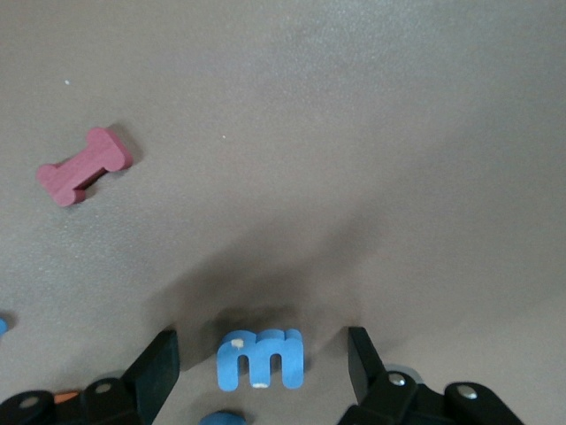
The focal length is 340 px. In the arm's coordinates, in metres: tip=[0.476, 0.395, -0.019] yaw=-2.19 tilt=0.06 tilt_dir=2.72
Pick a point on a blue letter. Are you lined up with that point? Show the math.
Blue letter: at (262, 358)
Where the gripper would land: (262, 338)
Offset right in the picture ~ 0.000 m
Offset up in the picture ~ 0.003 m
Picture right, in the arm's axes = (cos(yaw), sin(yaw)) = (cos(-2.19), sin(-2.19)) = (-0.580, -0.814)
Picture up, in the arm's axes = (-sin(yaw), cos(yaw)) = (0.814, -0.580)
Move = offset right * picture right + offset up * picture up = 0.000 * (-0.580, -0.814) + 0.003 * (0.814, -0.580) = (0.002, -0.002) m
Goal = tip + move = (0.476, 0.395) + (0.002, -0.002) = (0.478, 0.393) m
Distance to move = sqrt(0.002**2 + (-0.002)**2) = 0.003 m
Lined up (within 0.02 m)? 0.003 < 0.02, so yes
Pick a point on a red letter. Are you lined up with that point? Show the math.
Red letter: at (85, 166)
Where the gripper would land: (262, 338)
Offset right in the picture ~ -0.063 m
Offset up in the picture ~ 0.084 m
Picture right, in the arm's axes = (cos(yaw), sin(yaw)) = (cos(-2.19), sin(-2.19)) = (-0.580, -0.814)
Picture up, in the arm's axes = (-sin(yaw), cos(yaw)) = (0.814, -0.580)
Move = offset right * picture right + offset up * picture up = -0.063 * (-0.580, -0.814) + 0.084 * (0.814, -0.580) = (0.105, 0.003) m
Goal = tip + move = (0.476, 0.395) + (0.105, 0.003) = (0.581, 0.398) m
Distance to move = sqrt(0.105**2 + 0.003**2) = 0.105 m
Lined up (within 0.02 m)? 0.105 >= 0.02, so no
